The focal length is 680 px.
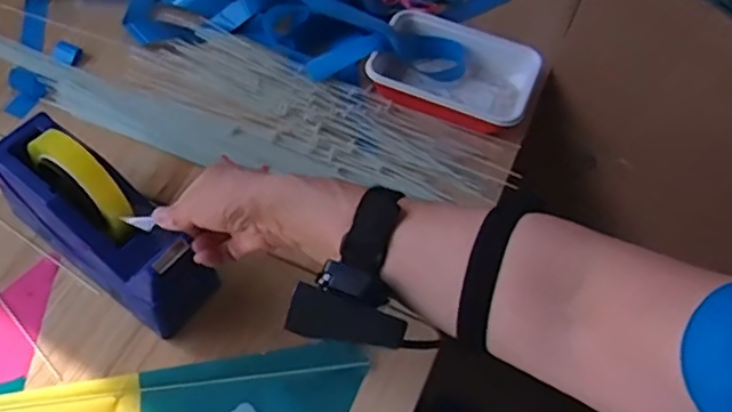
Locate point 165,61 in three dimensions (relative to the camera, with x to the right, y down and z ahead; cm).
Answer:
(-22.1, -16.0, 74.2)

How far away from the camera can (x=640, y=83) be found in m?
0.65

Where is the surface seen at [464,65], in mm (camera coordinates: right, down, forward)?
(111, -159, 782)

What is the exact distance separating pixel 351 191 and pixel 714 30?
14.16 inches

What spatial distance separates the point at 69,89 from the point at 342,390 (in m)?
0.43

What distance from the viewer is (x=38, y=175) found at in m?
0.54

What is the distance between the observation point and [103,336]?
573 millimetres

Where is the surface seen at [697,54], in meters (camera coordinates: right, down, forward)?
(0.281, -0.129, 0.597)

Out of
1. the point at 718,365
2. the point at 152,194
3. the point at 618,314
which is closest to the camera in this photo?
the point at 718,365

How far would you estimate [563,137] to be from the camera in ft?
2.44

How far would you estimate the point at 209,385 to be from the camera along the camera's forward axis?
550 mm

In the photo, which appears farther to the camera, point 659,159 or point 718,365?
point 659,159

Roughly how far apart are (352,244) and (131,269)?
0.738ft

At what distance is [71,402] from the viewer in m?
0.53

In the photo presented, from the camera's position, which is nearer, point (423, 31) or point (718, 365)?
point (718, 365)

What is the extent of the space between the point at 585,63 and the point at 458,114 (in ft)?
0.44

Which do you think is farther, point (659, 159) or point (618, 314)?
point (659, 159)

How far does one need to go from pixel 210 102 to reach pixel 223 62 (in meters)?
0.06

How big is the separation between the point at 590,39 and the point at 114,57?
49.7cm

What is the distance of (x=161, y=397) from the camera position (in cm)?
54.2

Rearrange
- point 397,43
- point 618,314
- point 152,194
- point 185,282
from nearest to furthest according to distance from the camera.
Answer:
point 618,314, point 185,282, point 152,194, point 397,43

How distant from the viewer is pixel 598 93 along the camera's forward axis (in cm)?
69.4

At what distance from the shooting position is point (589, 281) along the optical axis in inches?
12.87
